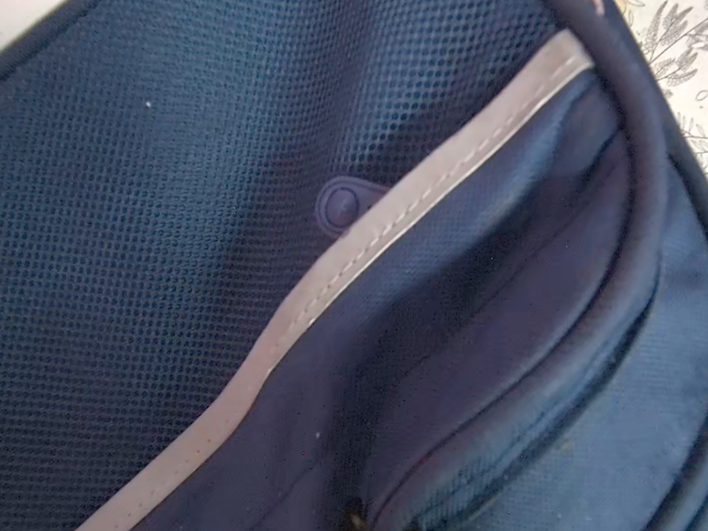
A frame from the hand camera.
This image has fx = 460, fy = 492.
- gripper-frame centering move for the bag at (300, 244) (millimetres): 18 left; 40 up
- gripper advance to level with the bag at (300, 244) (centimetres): 4
